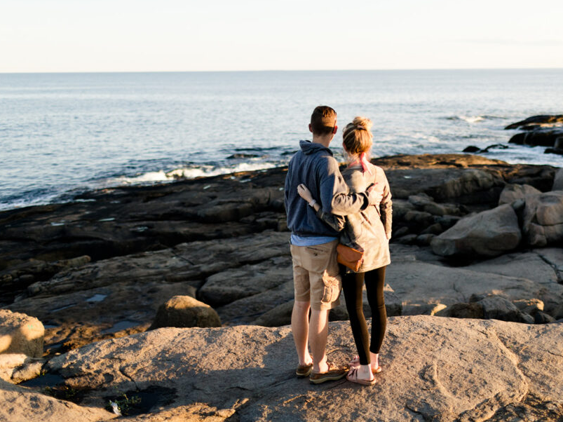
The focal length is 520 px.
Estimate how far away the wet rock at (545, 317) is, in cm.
786.3
